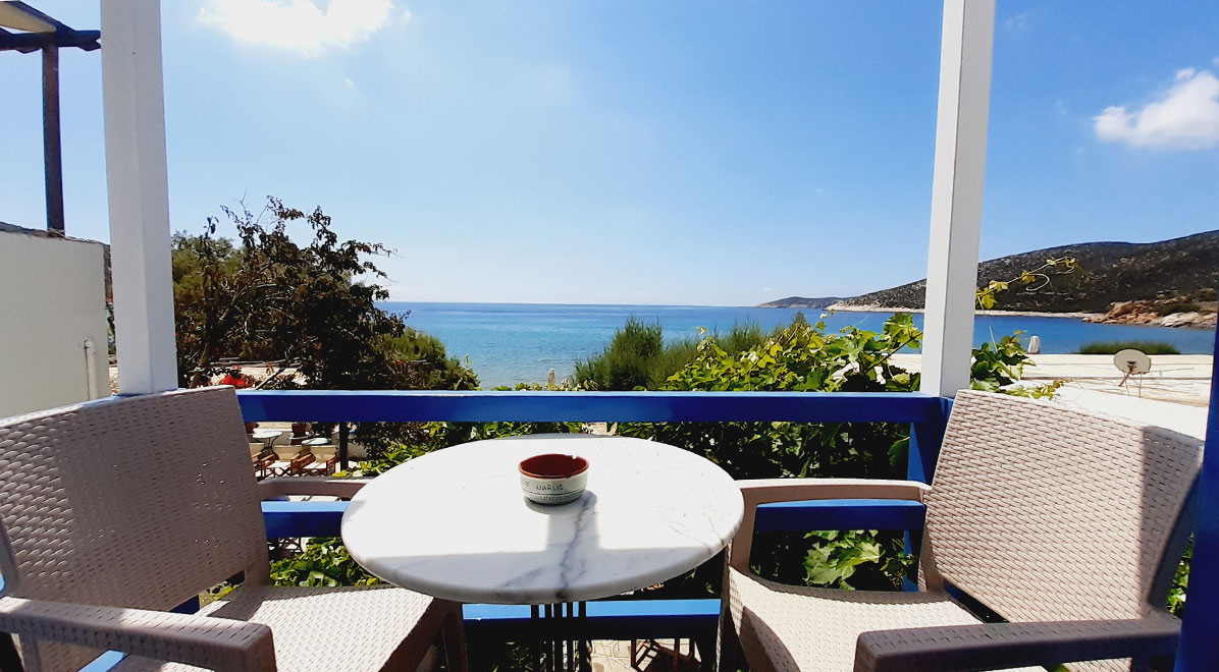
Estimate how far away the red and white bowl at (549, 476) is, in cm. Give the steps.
Opposite edges: (520, 478), (587, 478)
Physical size ~ 13.2 cm
Size in pixels = 587 - 520 = 67 px
Focal length ~ 480 px
Depth = focal length * physical size / size in pixels = 480 * 13.2 / 67 = 94.6 cm
